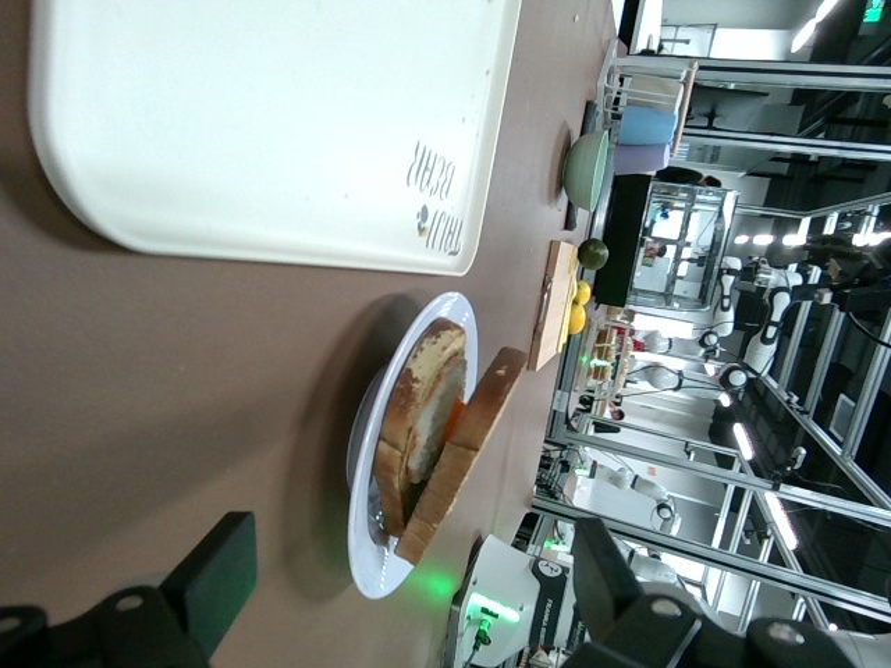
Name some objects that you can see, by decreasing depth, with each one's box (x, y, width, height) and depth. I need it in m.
yellow lemon: [568, 303, 18, 32]; 1.285 m
yellow lemon: [574, 280, 18, 26]; 1.282 m
green avocado: [578, 238, 32, 32]; 1.177 m
white dish rack: [597, 40, 100, 117]; 1.106 m
wooden cutting board: [529, 241, 49, 129]; 1.076 m
green bowl: [562, 131, 46, 79]; 0.878 m
white plate: [347, 292, 131, 306]; 0.360 m
bread sandwich: [373, 319, 93, 218]; 0.334 m
bread sandwich: [395, 348, 133, 217]; 0.314 m
white plastic tray: [29, 0, 492, 274]; 0.282 m

